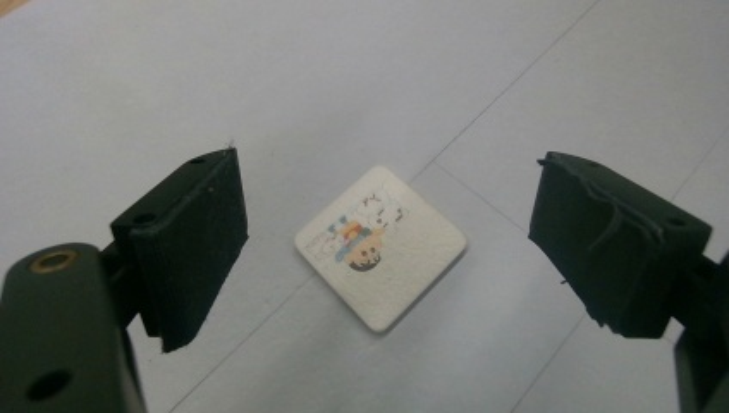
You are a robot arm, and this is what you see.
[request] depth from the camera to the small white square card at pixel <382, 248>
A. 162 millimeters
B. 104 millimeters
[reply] A
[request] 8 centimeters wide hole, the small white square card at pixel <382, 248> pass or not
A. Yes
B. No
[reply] A
